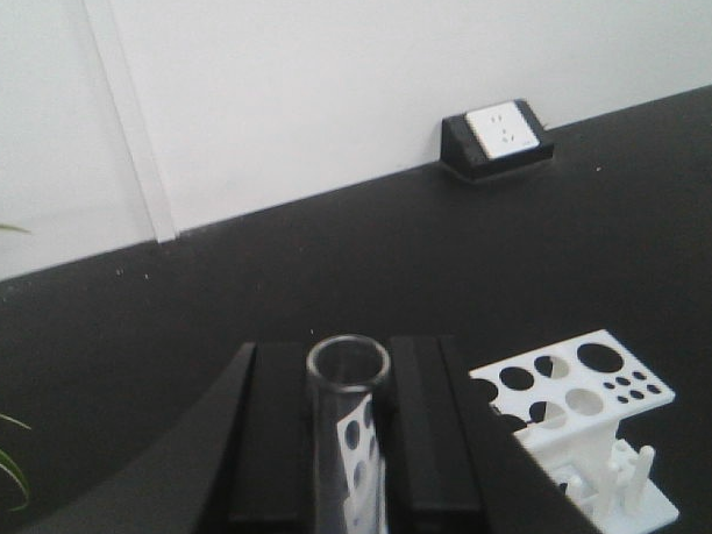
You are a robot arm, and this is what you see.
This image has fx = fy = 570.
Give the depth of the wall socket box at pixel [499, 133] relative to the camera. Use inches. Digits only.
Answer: 33.4
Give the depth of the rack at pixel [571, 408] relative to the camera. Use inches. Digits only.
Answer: 15.2
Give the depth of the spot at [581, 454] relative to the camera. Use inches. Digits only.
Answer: 15.0
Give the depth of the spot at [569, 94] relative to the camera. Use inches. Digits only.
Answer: 37.1
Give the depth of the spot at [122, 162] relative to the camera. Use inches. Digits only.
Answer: 27.4
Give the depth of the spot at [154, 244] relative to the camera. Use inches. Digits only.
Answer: 29.6
